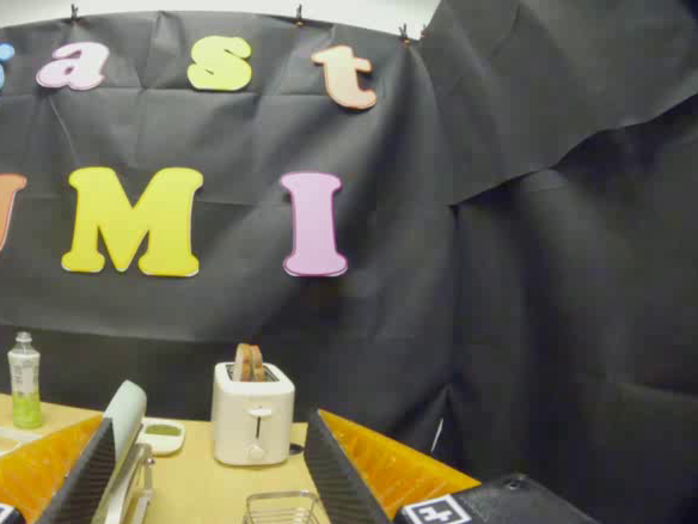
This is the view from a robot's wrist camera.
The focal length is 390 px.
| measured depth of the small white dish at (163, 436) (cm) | 57 |
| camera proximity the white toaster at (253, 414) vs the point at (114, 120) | white toaster at (253, 414) |
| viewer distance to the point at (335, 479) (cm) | 10 |
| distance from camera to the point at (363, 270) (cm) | 97 |
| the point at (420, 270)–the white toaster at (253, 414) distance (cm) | 63 |
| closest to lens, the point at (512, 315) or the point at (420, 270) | point at (512, 315) |
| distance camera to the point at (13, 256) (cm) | 66 |
